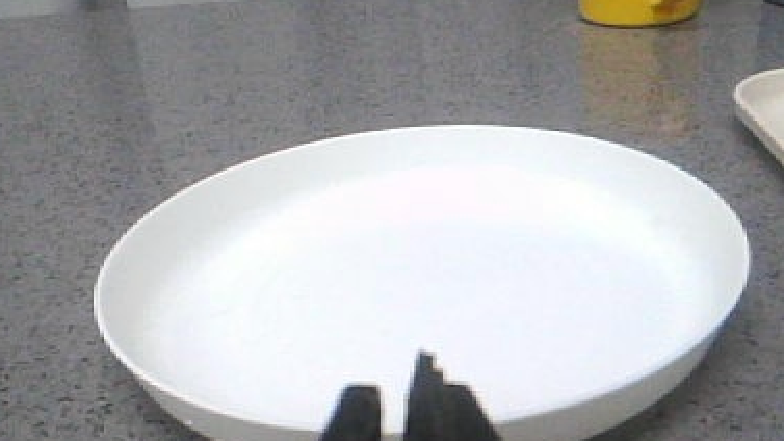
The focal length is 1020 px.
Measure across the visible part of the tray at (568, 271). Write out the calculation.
Physical span ≈ 16.9 cm
Opposite edges: (96, 303), (743, 281)
Apparent span = √((743 − 96)² + (303 − 281)²) = 647 px
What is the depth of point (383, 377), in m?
0.265
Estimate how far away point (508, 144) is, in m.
0.370
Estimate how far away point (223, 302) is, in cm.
31.0
